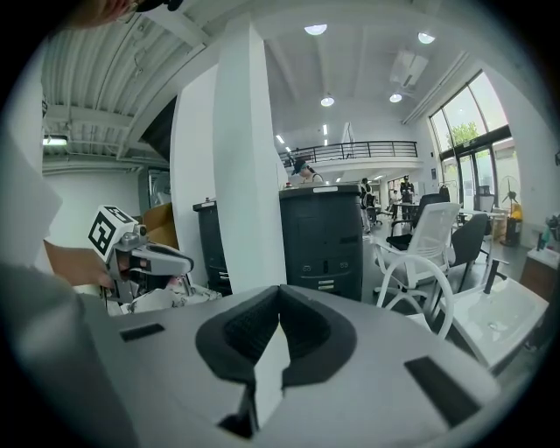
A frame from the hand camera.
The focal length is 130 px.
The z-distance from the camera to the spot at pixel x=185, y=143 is 102 cm.
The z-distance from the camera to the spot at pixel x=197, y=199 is 120 cm.
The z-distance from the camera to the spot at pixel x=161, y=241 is 100 cm.
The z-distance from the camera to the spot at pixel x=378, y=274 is 130 cm.
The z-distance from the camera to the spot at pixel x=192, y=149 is 109 cm.
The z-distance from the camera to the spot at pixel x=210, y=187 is 135 cm.
